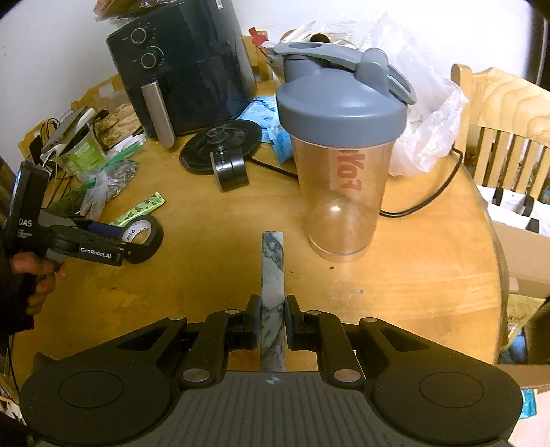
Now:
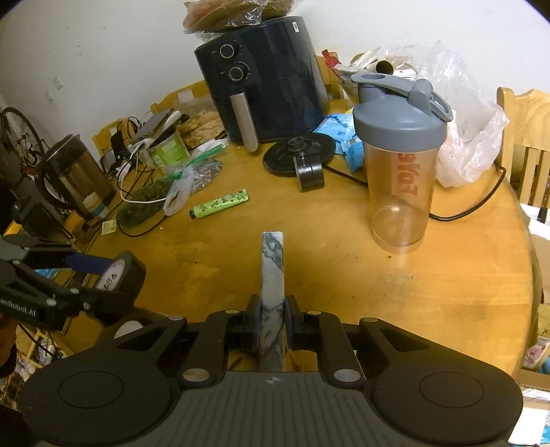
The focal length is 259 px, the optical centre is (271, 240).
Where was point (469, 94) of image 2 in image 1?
[419, 70]
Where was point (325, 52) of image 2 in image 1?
[252, 30]
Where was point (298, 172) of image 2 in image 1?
[216, 170]
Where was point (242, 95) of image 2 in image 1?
[154, 84]
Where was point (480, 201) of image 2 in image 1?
[436, 190]
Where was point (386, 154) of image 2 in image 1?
[323, 150]
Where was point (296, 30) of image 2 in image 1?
[219, 6]
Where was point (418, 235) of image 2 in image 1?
[366, 239]
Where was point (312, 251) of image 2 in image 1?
[239, 267]
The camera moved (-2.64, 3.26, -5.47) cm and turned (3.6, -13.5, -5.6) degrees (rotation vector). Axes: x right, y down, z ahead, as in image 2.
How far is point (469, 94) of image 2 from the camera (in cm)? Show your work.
Match in image 1: (419, 70)
Lens distortion: too large to triangulate
Estimated depth ≈ 29.5 cm
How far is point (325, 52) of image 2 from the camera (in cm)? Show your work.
Match in image 1: (252, 30)
Lens distortion: too large to triangulate
Estimated depth ≈ 50.3 cm
